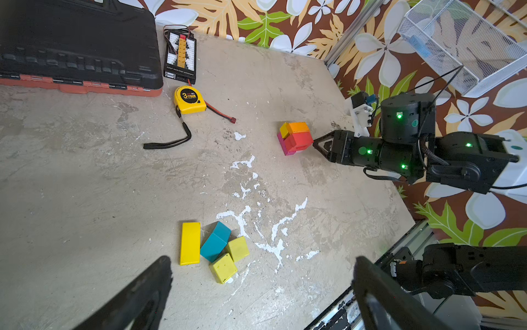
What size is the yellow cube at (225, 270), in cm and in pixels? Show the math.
Actual size ≈ 3.3 cm
Edges: (217, 259), (230, 277)
Size in the image = √((230 - 217)² + (277 - 259)²) = 22 px
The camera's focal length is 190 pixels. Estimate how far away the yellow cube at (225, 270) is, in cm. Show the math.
Depth = focal length × actual size / size in the image = 190 × 3.3 / 22 = 28.5 cm
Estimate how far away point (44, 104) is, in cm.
29.3
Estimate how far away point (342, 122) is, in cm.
68.8
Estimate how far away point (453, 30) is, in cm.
54.1
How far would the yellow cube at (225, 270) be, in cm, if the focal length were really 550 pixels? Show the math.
Depth = focal length × actual size / size in the image = 550 × 3.3 / 22 = 82.5 cm
